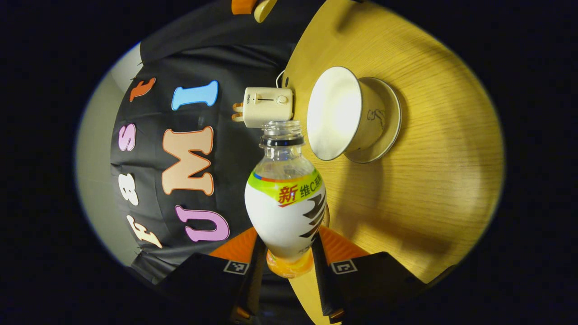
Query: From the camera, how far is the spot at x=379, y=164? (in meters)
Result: 0.118m
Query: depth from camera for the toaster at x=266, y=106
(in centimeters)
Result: 40.9cm
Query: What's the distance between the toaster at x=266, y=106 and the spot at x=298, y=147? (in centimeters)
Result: 37.8cm
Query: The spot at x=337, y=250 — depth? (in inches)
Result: 3.3in
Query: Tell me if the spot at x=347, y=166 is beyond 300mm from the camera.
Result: No
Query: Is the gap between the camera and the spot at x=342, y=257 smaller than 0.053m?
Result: No
